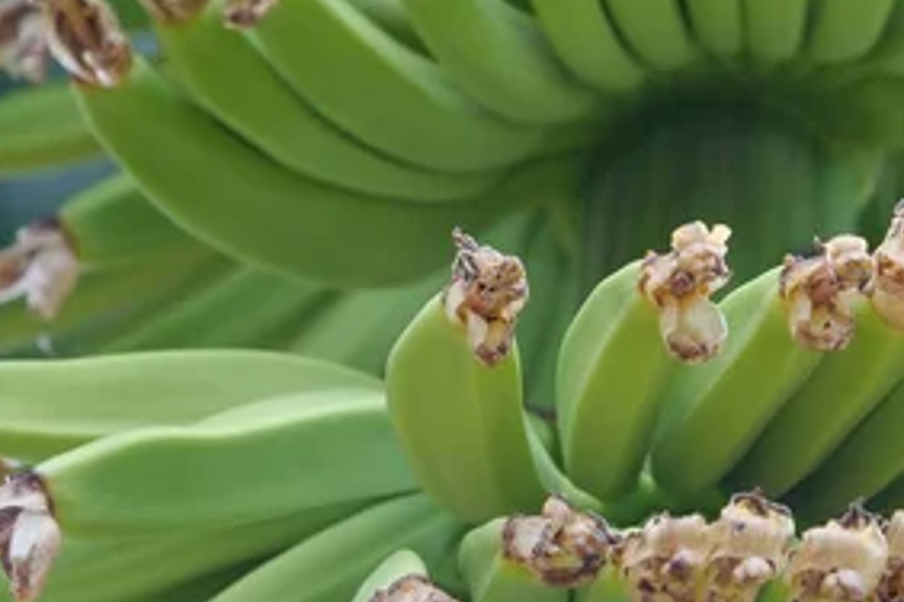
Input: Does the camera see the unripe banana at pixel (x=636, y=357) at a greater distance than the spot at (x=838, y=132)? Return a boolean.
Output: false
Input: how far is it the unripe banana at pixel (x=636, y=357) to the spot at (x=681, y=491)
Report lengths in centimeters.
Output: 5.0 centimeters
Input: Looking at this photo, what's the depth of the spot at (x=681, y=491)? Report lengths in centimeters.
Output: 82.8 centimeters
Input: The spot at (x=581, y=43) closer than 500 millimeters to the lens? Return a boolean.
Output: false
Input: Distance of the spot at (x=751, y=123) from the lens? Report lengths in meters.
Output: 0.977 meters
